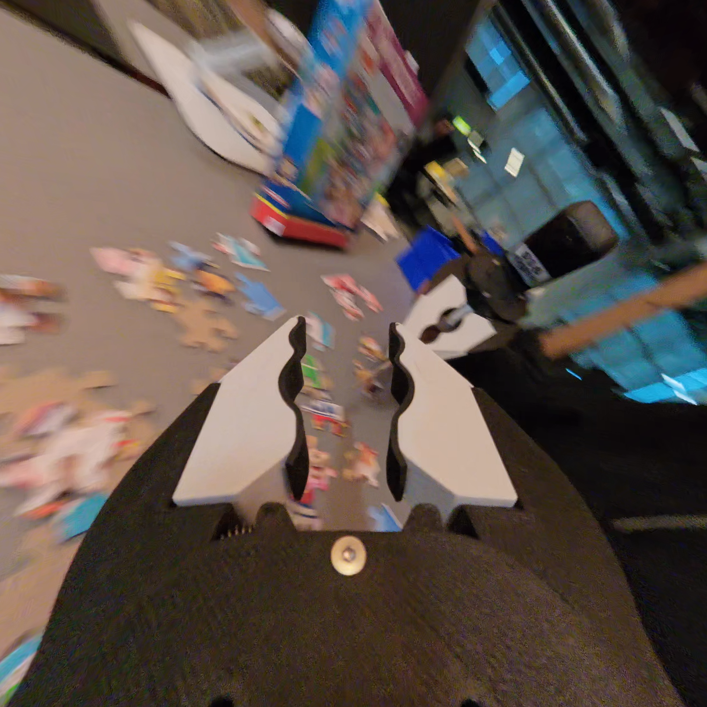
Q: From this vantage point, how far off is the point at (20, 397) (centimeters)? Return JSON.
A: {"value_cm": 13.6}
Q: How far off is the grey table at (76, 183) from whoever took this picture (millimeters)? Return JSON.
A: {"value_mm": 202}
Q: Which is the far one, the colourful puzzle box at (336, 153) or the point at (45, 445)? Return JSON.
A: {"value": "colourful puzzle box at (336, 153)"}
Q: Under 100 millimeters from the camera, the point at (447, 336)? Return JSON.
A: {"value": false}
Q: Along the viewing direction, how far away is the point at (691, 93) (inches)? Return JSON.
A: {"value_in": 120.1}
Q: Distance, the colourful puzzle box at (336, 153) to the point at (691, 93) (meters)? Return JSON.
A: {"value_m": 5.069}
